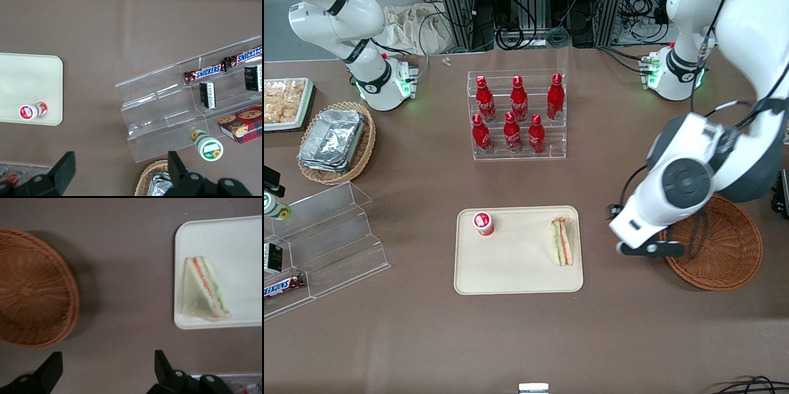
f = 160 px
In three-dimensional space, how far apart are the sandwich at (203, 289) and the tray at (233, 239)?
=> 13.9 cm.
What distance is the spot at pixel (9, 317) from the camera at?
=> 43.0 cm.
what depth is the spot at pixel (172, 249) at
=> 37.1 cm.
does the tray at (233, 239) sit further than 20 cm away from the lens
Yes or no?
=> Yes.
